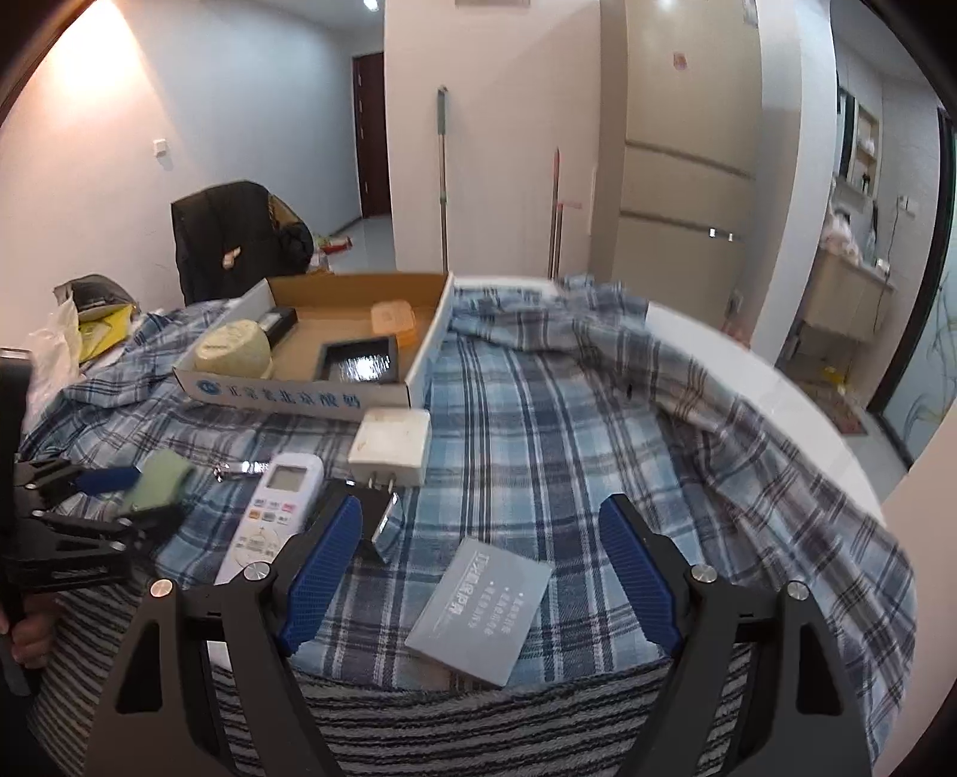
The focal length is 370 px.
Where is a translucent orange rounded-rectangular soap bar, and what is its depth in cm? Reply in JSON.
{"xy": [393, 317], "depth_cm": 33.9}
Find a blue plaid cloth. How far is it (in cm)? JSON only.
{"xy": [556, 403], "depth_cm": 27.9}
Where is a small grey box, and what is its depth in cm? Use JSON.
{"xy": [473, 624], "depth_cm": 13.7}
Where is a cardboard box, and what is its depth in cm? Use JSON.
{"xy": [334, 306], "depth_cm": 39.6}
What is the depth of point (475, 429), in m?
0.26
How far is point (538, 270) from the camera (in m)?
1.67
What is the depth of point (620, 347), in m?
0.27
